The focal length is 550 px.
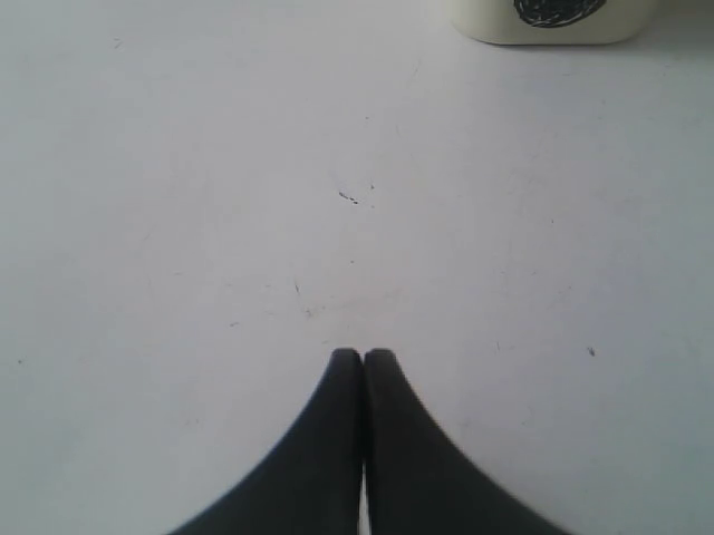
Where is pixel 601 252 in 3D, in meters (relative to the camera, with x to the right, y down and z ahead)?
(0.106, 0.004, 0.236)

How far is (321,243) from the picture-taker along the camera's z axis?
0.810 feet

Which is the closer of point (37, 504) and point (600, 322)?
point (37, 504)

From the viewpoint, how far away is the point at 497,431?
7.55 inches

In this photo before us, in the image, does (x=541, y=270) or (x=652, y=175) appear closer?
(x=541, y=270)

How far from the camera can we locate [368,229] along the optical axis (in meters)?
0.25

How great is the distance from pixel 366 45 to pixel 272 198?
0.448 feet

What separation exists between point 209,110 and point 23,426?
18.3cm

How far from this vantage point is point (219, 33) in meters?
0.36

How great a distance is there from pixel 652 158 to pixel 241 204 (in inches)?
7.87

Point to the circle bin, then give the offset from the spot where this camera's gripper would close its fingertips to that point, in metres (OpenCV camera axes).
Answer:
(552, 20), offset (0.109, -0.156, 0.189)

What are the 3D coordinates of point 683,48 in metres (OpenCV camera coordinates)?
(0.192, -0.114, 0.324)

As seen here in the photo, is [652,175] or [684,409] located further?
[652,175]

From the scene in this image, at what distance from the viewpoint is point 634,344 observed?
210mm

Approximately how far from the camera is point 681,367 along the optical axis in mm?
204

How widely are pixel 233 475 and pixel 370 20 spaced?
0.945 ft

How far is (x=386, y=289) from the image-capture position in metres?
0.23

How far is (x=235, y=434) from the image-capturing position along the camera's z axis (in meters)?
0.20
